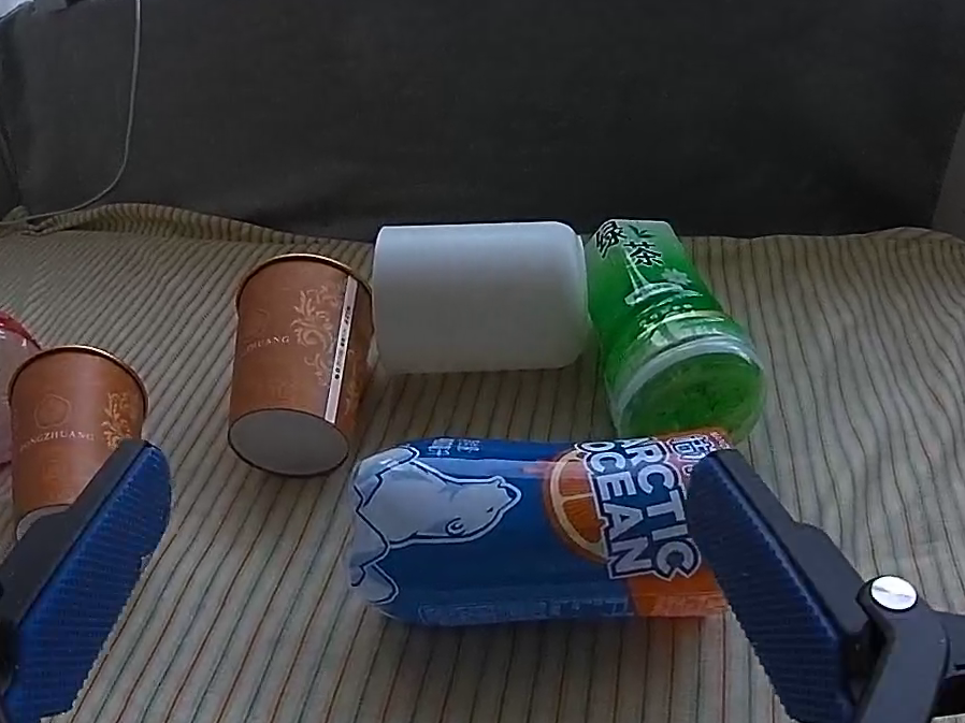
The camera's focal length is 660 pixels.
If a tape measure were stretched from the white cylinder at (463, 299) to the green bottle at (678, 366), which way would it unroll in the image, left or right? right
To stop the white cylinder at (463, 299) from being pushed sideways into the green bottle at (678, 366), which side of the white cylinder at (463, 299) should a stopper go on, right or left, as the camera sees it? right
